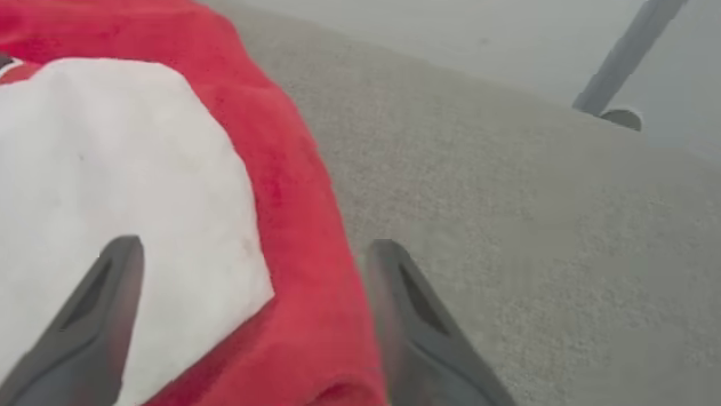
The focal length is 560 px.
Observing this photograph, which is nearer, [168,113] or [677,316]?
[168,113]

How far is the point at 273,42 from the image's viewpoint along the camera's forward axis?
1.098 ft

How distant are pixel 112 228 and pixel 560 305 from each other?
0.186 metres

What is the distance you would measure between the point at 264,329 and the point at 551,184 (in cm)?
19.6

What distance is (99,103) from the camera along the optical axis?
15.5 cm

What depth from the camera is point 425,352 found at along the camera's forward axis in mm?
86

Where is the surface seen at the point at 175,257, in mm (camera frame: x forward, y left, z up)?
(154, 52, -16)

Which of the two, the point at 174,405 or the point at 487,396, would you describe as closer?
the point at 487,396

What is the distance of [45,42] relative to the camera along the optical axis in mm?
244

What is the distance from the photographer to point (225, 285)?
0.163m

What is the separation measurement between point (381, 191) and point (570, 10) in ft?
1.106

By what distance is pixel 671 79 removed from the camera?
23.57 inches

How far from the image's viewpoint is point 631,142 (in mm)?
376

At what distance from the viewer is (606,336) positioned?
25.2 centimetres

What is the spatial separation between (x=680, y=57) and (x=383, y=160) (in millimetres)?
428

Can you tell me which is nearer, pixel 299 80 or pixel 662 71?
pixel 299 80

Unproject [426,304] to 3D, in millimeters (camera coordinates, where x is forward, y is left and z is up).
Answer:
(94, -10, -16)
